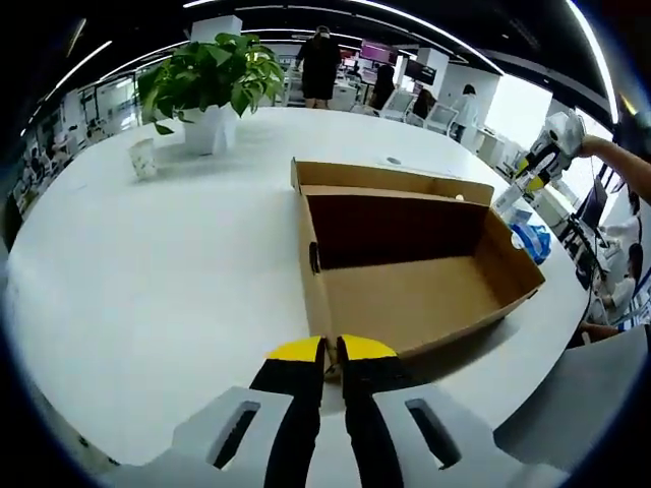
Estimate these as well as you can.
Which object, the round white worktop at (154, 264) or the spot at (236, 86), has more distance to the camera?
The spot at (236, 86), I'd say.
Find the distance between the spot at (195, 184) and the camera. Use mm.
343mm or so.
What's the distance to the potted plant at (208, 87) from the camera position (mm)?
It's about 286mm away.
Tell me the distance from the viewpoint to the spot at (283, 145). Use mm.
Roughly 504mm.
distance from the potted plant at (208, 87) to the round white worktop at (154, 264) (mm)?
340mm
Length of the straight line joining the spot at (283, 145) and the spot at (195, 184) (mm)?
My estimate is 251mm.
